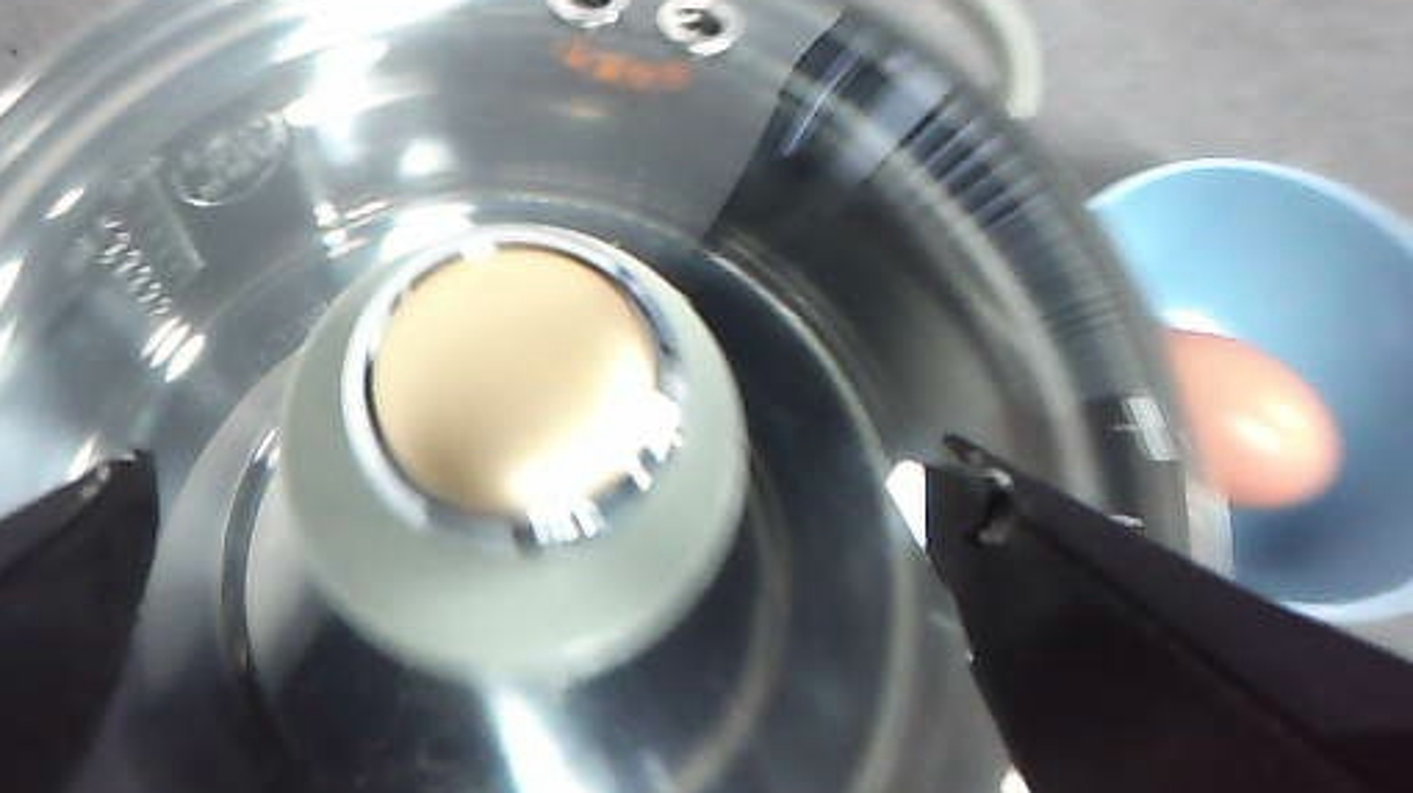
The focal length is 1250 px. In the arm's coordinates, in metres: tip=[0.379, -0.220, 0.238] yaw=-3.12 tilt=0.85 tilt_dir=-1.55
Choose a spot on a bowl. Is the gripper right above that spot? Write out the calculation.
Bowl: pixel (1331, 256)
Going straight down, the gripper lands at: (546, 561)
Error right in the image ≈ 0.211 m
Error up in the image ≈ 0.115 m
Image right, in the arm's axes = (cos(yaw), sin(yaw)) = (cos(-3.12), sin(-3.12)) = (-1.000, -0.022)
Image up, in the arm's axes = (-sin(yaw), cos(yaw)) = (0.022, -1.000)
Move = error right * image right + error up * image up = 0.211 * (-1.000, -0.022) + 0.115 * (0.022, -1.000) = (-0.208, -0.120) m
Target = tip + move = (0.379, -0.220) + (-0.208, -0.120) = (0.171, -0.340) m
Distance to move = sqrt((-0.208)^2 + (-0.120)^2) = 0.240 m
Lined up (within 0.02 m)? 0.240 >= 0.02, so no
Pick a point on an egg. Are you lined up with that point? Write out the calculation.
Egg: pixel (1256, 420)
Going straight down, the gripper lands at: (546, 561)
Error right in the image ≈ 0.183 m
Error up in the image ≈ 0.072 m
Image right, in the arm's axes = (cos(yaw), sin(yaw)) = (cos(-3.12), sin(-3.12)) = (-1.000, -0.022)
Image up, in the arm's axes = (-sin(yaw), cos(yaw)) = (0.022, -1.000)
Move = error right * image right + error up * image up = 0.183 * (-1.000, -0.022) + 0.072 * (0.022, -1.000) = (-0.181, -0.076) m
Target = tip + move = (0.379, -0.220) + (-0.181, -0.076) = (0.198, -0.296) m
Distance to move = sqrt((-0.181)^2 + (-0.076)^2) = 0.196 m
Lined up (within 0.02 m)? 0.196 >= 0.02, so no
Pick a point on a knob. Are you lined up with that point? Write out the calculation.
Knob: pixel (513, 436)
Going straight down, the gripper lands at: (546, 561)
Error right in the image ≈ -0.004 m
Error up in the image ≈ 0.014 m
Image right, in the arm's axes = (cos(yaw), sin(yaw)) = (cos(-3.12), sin(-3.12)) = (-1.000, -0.022)
Image up, in the arm's axes = (-sin(yaw), cos(yaw)) = (0.022, -1.000)
Move = error right * image right + error up * image up = -0.004 * (-1.000, -0.022) + 0.014 * (0.022, -1.000) = (0.004, -0.014) m
Target = tip + move = (0.379, -0.220) + (0.004, -0.014) = (0.383, -0.234) m
Distance to move = sqrt(0.004^2 + (-0.014)^2) = 0.015 m
Lined up (within 0.02 m)? 0.015 < 0.02, so yes
